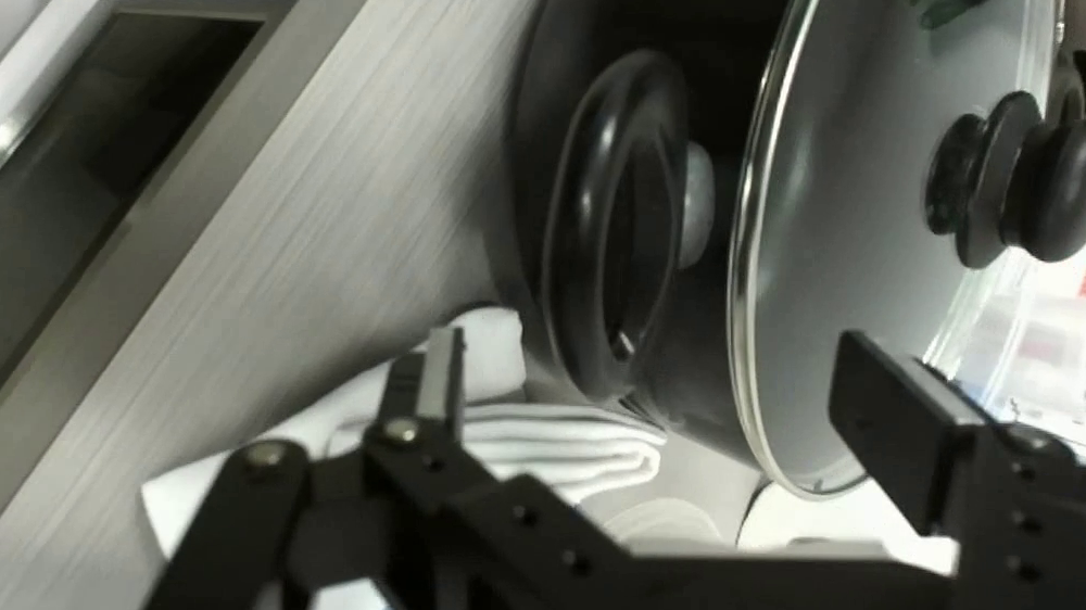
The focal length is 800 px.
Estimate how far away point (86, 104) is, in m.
0.457
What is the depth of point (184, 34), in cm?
42.4
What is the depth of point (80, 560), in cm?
22.3
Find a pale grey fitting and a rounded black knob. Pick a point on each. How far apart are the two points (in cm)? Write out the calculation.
Pale grey fitting: at (696, 206), depth ≈ 22.5 cm
Rounded black knob: at (1025, 179), depth ≈ 24.9 cm
Difference across the image ≈ 10.9 cm
Depth difference = 24.9 − 22.5 = 2.4 cm
Distance = √(difference across the image² + depth difference²) = √(10.9² + 2.4²) = 11.2 cm
